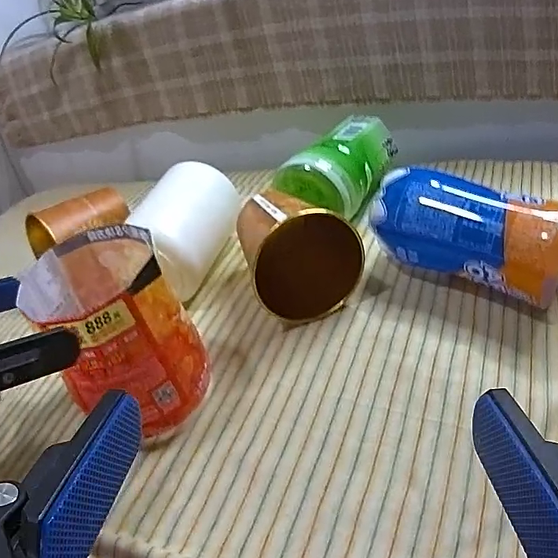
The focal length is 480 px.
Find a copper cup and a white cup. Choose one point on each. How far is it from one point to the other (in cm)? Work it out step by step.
Copper cup: pixel (304, 253), depth ~ 29.9 cm
White cup: pixel (190, 211), depth ~ 32.6 cm
Difference across the image ~ 8.4 cm
Depth difference = 32.6 - 29.9 = 2.7 cm
Total distance = sqrt(difference across the image**2 + depth difference**2) = sqrt(8.4**2 + 2.7**2) = 8.8 cm
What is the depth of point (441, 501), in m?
0.189
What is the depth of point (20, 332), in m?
0.342
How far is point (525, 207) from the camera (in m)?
0.250
